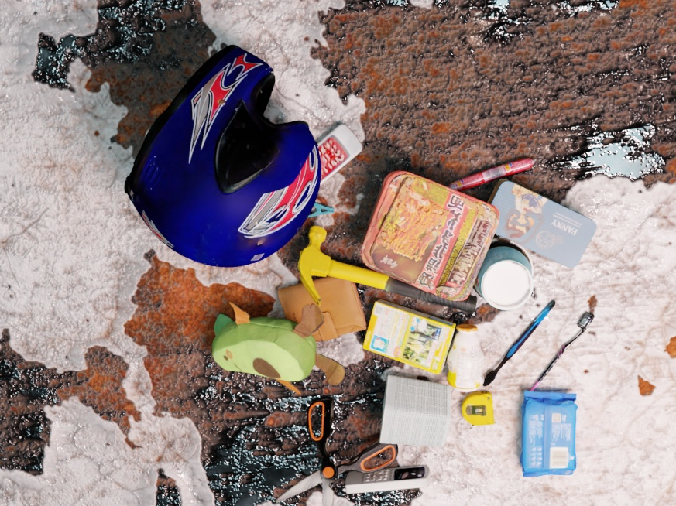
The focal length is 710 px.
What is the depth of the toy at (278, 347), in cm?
117.2
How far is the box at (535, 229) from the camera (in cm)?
113.8
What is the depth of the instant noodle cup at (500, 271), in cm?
112.8
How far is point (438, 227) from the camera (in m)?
1.073
